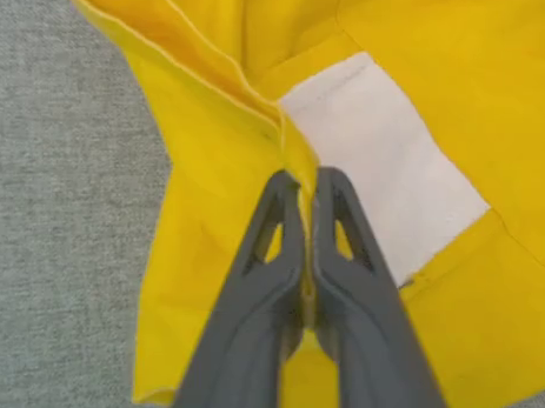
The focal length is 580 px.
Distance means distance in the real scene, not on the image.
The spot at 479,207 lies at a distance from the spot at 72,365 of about 0.113 m.
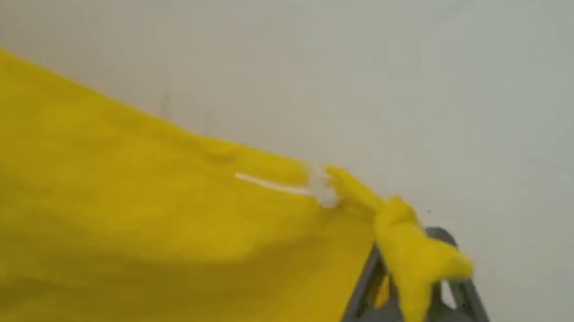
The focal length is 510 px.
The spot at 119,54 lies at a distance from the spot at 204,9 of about 0.038 m.
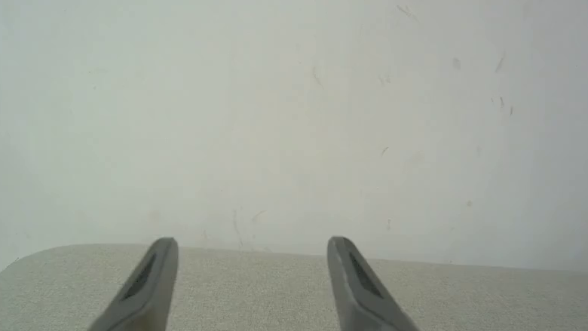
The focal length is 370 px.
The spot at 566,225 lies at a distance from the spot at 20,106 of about 0.928 m.
